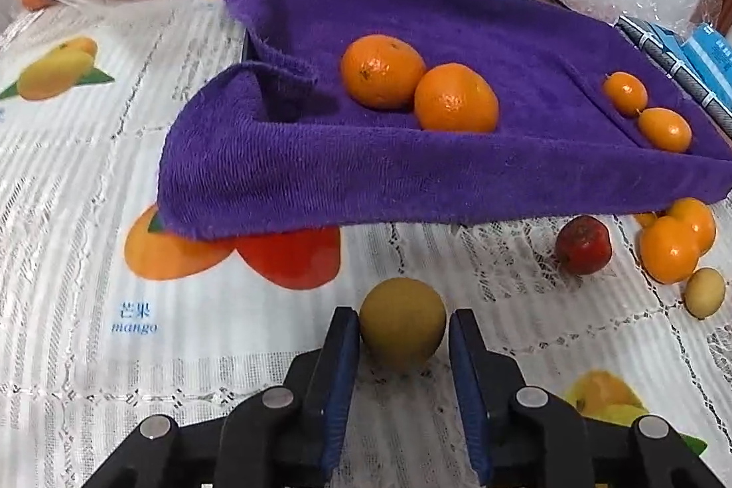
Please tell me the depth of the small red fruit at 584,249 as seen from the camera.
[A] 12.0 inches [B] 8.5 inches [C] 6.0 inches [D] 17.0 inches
[C] 6.0 inches

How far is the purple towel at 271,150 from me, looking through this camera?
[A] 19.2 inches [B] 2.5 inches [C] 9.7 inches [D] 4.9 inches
[D] 4.9 inches

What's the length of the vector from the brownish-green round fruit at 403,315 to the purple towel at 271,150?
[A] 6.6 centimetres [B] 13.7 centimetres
[A] 6.6 centimetres

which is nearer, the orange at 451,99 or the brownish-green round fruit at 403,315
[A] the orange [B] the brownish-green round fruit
[B] the brownish-green round fruit

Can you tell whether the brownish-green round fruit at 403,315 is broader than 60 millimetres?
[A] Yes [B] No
[B] No

